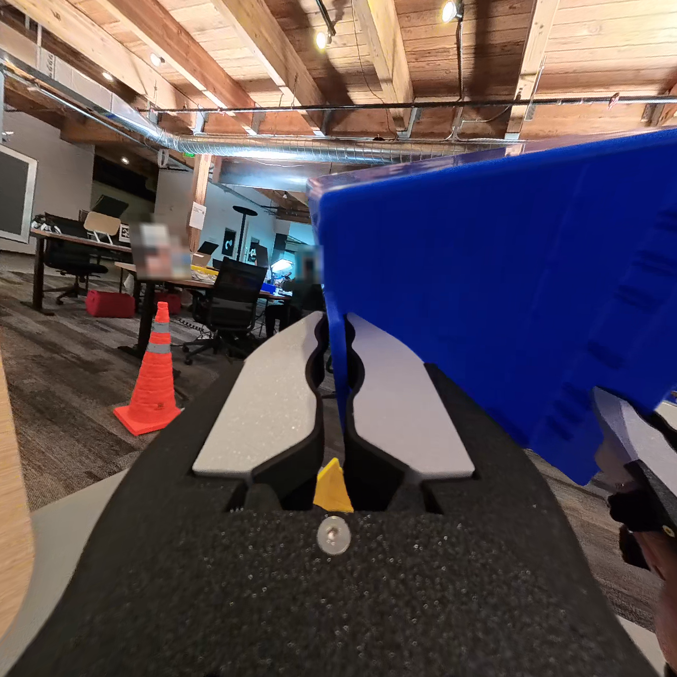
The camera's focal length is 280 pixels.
I'd like the distance from the camera to pixel (235, 62).
(A) 141.9 inches
(B) 202.6 inches
A
Please give distance of pixel (450, 392) from pixel (235, 62).
(A) 203.1 inches
(B) 290.9 inches
(C) 596.9 inches
(D) 416.7 inches
A
I want to know how far pixel (55, 324) is from pixel (345, 282).
(A) 60.9 inches
(B) 96.6 inches
(C) 153.1 inches
(D) 38.4 inches
C
Where along the depth axis is pixel (151, 529), counting from the camera?
(A) 1.0 inches
(B) 2.1 inches
B
Report the depth difference of pixel (345, 282) with respect to pixel (450, 392).
(A) 4.0 inches
(B) 42.6 inches
(C) 19.4 inches
(D) 8.8 inches
A
Determine whether pixel (391, 218) is located at a distance greater than 4 inches from the camera.
(A) No
(B) Yes
B
